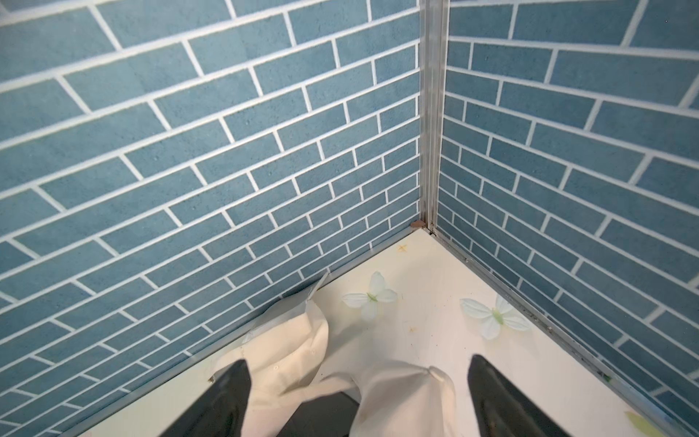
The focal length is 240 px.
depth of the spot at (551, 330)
45.9 cm
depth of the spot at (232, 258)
47.1 cm
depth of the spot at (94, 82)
27.6 cm
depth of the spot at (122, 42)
27.1 cm
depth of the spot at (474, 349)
44.1 cm
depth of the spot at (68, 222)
32.4 cm
